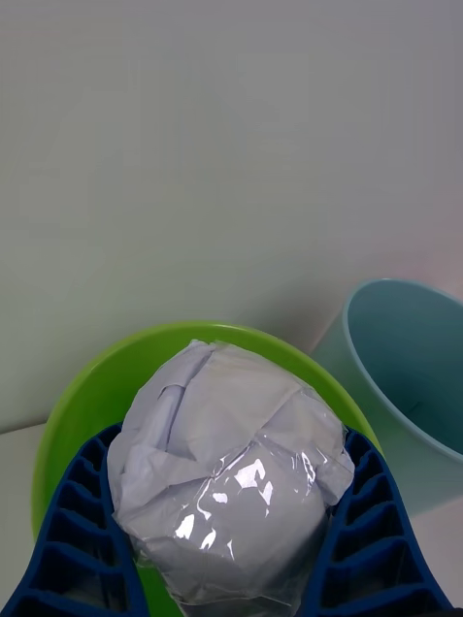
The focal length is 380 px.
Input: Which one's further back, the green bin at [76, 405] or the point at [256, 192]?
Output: point at [256, 192]
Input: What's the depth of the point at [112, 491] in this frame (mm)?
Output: 92
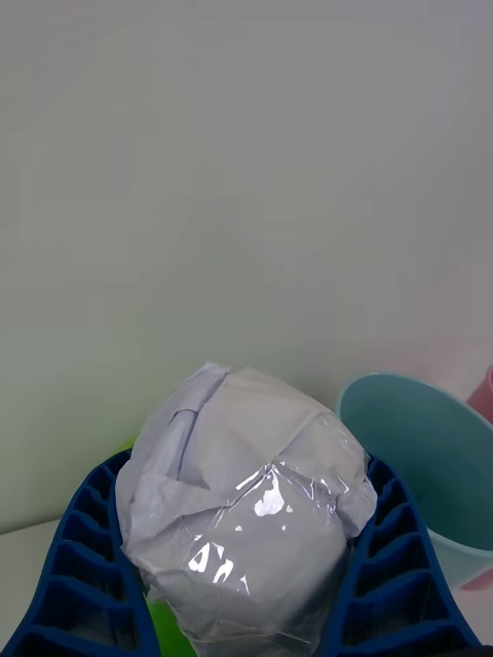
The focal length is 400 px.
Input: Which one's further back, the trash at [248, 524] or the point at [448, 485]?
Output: point at [448, 485]
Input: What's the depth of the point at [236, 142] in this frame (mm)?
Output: 263
